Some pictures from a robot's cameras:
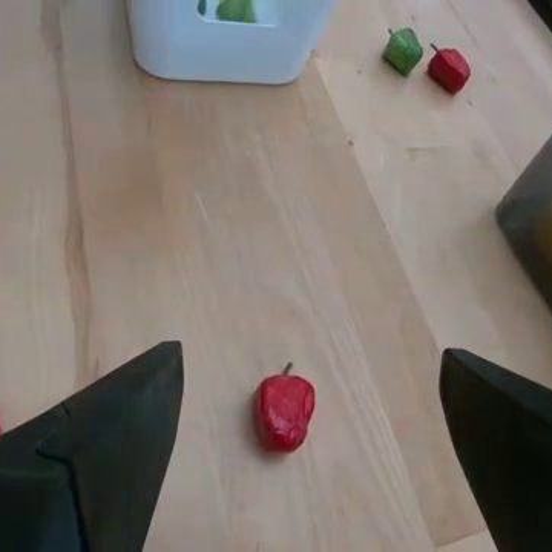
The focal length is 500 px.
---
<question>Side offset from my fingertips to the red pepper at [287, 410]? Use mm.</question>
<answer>3 left</answer>
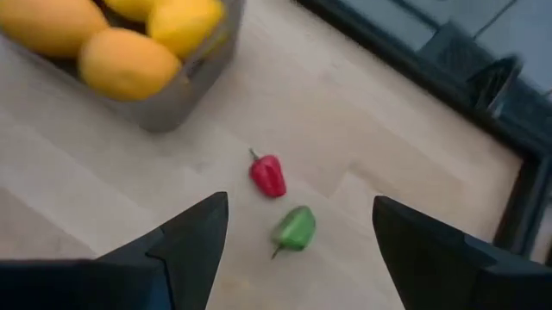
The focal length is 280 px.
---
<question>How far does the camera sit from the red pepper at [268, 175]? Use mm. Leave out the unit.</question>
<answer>230</answer>
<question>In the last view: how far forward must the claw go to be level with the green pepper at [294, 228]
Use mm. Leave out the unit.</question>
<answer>90</answer>
